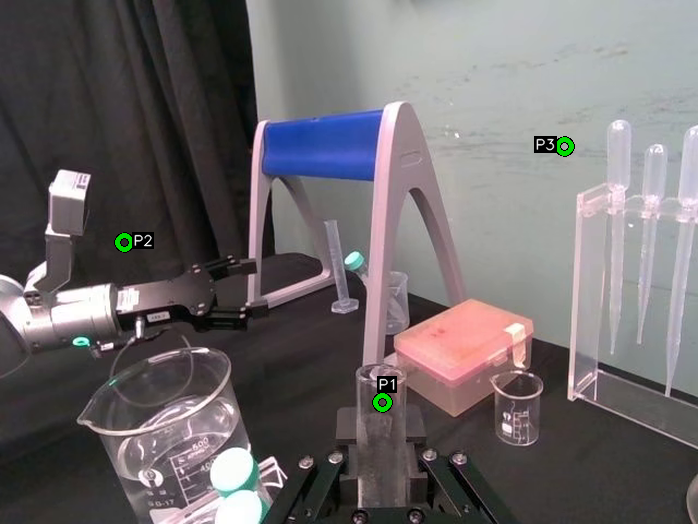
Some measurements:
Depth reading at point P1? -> Point P1 appears at a camera distance of 14.7 centimetres.
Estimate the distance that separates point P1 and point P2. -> The Euclidean distance from point P1 to point P2 measures 123.1 centimetres.
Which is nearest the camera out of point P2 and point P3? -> Between point P2 and point P3, the one more in the foreground is point P3.
